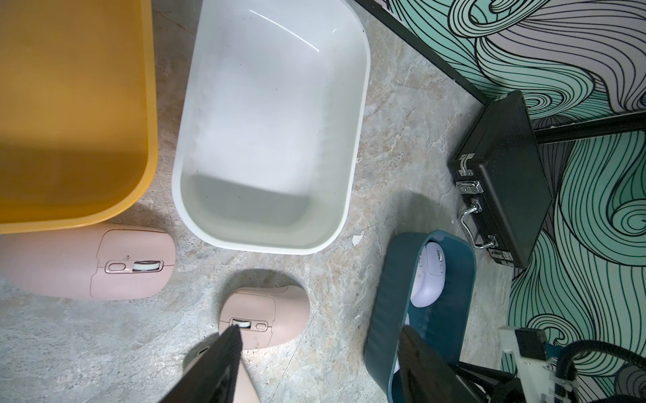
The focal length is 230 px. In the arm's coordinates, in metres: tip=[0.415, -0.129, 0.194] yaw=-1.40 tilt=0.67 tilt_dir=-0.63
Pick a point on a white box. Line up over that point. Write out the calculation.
White box: pixel (261, 245)
Going straight down, the gripper lands at: (238, 250)
Error right in the picture ≈ 0.008 m
Error up in the picture ≈ 0.014 m
Picture right, in the arm's axes = (cos(yaw), sin(yaw)) = (cos(-1.40), sin(-1.40)) = (0.170, -0.985)
Picture up, in the arm's axes = (-sin(yaw), cos(yaw)) = (0.985, 0.170)
Move = error right × picture right + error up × picture up = 0.008 × (0.170, -0.985) + 0.014 × (0.985, 0.170) = (0.015, -0.005) m
New position = tip + move = (0.415, -0.129) + (0.015, -0.005) = (0.430, -0.134) m
Length of the move = √(0.015² + (-0.005)²) = 0.016 m
Lined up before the move (within 0.02 m)? 0.016 < 0.02, so yes
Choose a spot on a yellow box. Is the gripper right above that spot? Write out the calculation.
Yellow box: pixel (69, 139)
Going straight down, the gripper lands at: (238, 250)
Error right in the picture ≈ -0.130 m
Error up in the picture ≈ 0.099 m
Picture right, in the arm's axes = (cos(yaw), sin(yaw)) = (cos(-1.40), sin(-1.40)) = (0.170, -0.985)
Picture up, in the arm's axes = (-sin(yaw), cos(yaw)) = (0.985, 0.170)
Move = error right × picture right + error up × picture up = -0.130 × (0.170, -0.985) + 0.099 × (0.985, 0.170) = (0.075, 0.145) m
New position = tip + move = (0.415, -0.129) + (0.075, 0.145) = (0.490, 0.016) m
Length of the move = √(0.075² + 0.145²) = 0.163 m
Lined up (within 0.02 m)? 0.163 ≥ 0.02, so no
